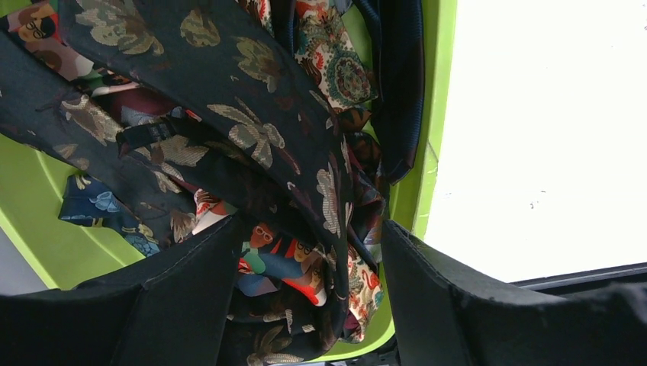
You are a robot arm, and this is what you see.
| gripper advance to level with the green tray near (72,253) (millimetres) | 40 |
